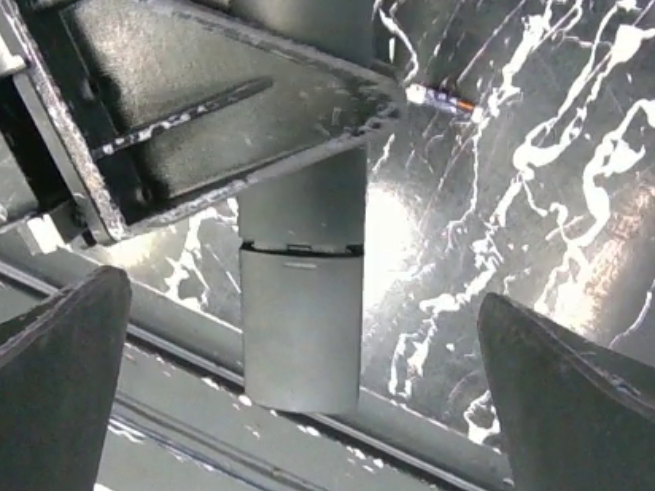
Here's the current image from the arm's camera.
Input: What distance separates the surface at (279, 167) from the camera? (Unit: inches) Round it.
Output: 6 in
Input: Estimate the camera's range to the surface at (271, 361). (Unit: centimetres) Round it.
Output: 20 cm
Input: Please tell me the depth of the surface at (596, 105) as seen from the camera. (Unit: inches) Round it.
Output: 13 in
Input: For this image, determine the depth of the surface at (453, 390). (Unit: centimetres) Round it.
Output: 40 cm
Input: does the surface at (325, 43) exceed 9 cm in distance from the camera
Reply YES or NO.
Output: YES
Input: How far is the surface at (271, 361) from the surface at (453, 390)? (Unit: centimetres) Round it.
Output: 24 cm
